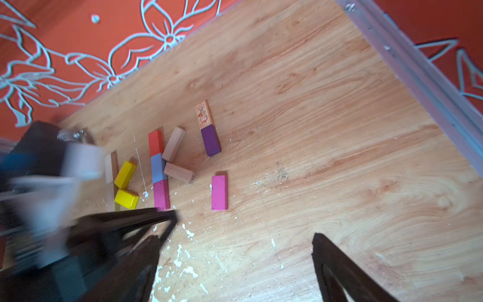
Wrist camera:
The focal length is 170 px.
1. If I nudge the gripper to the left, will it move toward the purple block at (211, 140)?
a) No
b) Yes
b)
2. Looking at this shot, is the blue block at (159, 169) on the right side of the fingertips?
a) Yes
b) No
b)
3. Is the magenta block at (161, 194) currently to the left of your hand?
a) Yes
b) No
a)
4. Would the gripper be described as being to the right of the red block at (155, 142)?
a) No
b) Yes
b)
5. Does a 20 centimetres forward stroke of the gripper carry the fingertips past the red block at (155, 142)?
a) No
b) Yes
a)
